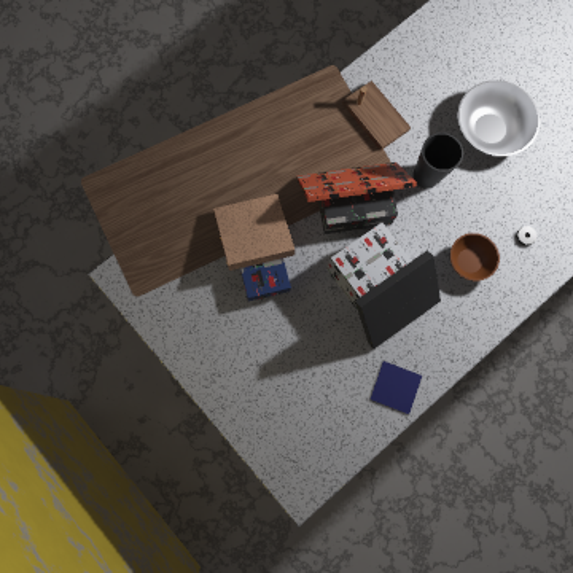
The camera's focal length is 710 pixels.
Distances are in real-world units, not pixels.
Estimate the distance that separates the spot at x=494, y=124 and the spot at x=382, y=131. 199 millimetres
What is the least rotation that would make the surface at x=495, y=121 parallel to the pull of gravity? 89°
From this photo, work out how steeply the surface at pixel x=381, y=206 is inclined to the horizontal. 0°
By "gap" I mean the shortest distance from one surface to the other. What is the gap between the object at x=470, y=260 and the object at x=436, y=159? 98 millimetres
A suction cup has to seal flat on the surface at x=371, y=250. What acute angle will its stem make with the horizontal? 90°
